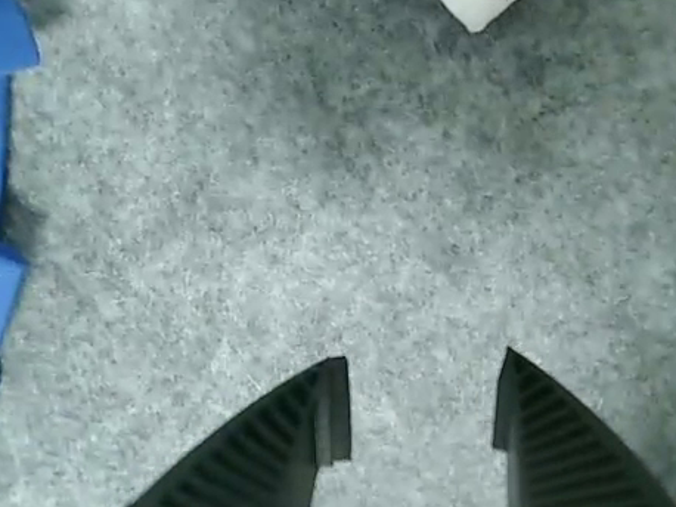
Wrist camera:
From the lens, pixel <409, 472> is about 18.6 cm away.
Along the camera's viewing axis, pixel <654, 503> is 8.2 cm out.
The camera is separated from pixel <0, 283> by 16.0 cm.
